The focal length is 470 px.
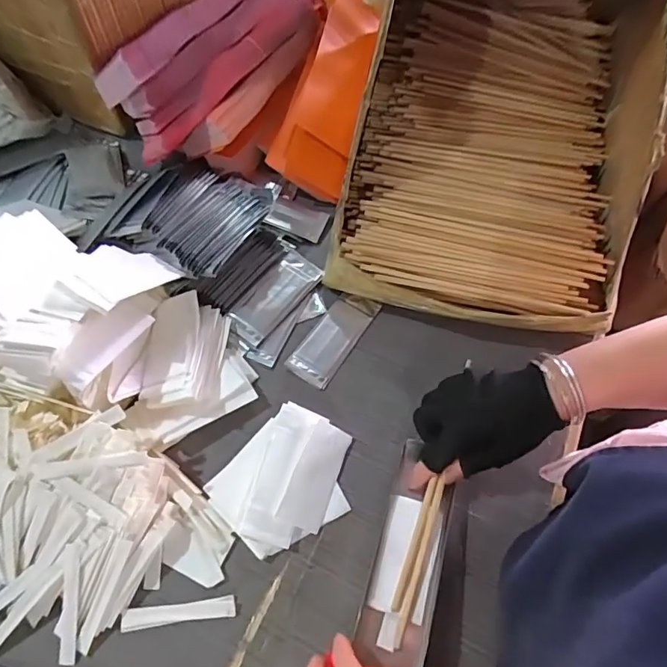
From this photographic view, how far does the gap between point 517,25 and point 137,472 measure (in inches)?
26.85

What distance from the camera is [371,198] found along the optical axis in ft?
1.724

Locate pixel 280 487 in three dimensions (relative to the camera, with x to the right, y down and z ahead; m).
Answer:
(-0.047, 0.137, 0.414)

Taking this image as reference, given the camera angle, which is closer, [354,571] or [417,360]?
[354,571]

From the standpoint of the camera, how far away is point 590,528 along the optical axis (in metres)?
0.265

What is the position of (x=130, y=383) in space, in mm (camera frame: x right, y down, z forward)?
(-191, 47, 441)

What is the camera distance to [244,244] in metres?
0.518

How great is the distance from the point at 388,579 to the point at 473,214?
0.374 meters

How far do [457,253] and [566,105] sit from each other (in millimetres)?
268

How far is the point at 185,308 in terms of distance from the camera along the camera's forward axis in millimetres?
483

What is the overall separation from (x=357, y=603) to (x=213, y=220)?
0.399 metres

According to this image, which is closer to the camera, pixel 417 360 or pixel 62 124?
pixel 417 360

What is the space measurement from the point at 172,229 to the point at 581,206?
0.459m

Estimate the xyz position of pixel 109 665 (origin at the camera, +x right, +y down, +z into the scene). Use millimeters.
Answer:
(-177, 262, 367)

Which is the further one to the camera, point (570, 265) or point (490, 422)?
point (570, 265)

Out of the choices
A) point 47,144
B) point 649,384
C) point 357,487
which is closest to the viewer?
point 649,384

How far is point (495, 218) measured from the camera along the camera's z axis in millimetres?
516

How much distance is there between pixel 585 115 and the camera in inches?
23.07

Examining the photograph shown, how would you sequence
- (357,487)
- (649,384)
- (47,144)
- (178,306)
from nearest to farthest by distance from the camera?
(649,384) < (357,487) < (178,306) < (47,144)

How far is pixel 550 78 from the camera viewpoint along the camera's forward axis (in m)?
0.590

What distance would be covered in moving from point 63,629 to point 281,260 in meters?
0.406

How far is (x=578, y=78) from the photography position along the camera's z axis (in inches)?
23.33

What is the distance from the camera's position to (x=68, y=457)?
0.388 metres
